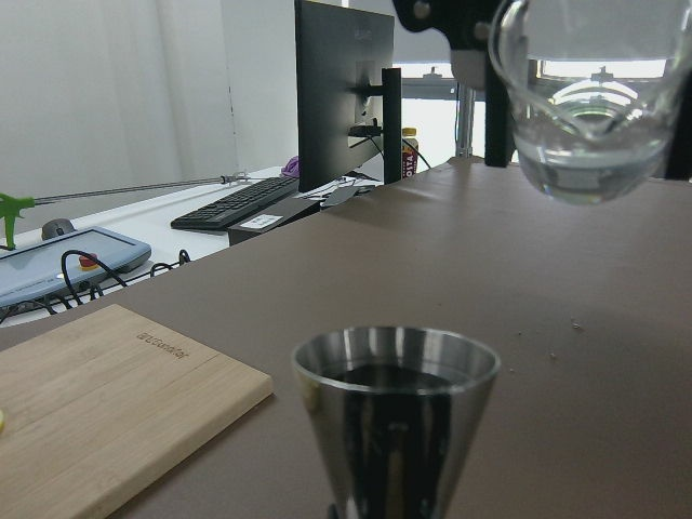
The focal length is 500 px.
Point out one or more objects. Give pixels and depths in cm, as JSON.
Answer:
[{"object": "cup", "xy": [395, 417], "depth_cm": 9.7}, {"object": "pitcher", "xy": [588, 96], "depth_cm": 12.4}]

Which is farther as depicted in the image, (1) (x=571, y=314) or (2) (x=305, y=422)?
(1) (x=571, y=314)

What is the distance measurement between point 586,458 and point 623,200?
28.61 inches

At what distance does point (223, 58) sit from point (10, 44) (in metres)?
0.900

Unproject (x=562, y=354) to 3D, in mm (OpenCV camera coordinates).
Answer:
(204, 87, 474)

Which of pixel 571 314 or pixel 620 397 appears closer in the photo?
pixel 620 397

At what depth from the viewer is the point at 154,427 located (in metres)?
0.369

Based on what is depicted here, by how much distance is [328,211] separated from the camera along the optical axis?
918 millimetres

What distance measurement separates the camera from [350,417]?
0.326 feet

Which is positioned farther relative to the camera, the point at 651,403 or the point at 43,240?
the point at 43,240

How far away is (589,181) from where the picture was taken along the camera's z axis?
0.139 meters

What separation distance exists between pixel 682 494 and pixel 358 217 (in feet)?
2.064

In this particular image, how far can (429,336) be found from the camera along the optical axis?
5.08 inches

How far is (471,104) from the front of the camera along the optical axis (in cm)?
124.8

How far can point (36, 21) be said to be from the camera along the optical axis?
2185 millimetres

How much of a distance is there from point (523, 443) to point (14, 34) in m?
2.596

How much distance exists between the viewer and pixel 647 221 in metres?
0.829

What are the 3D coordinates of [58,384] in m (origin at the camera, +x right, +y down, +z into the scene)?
(-0.241, 0.102, 0.420)
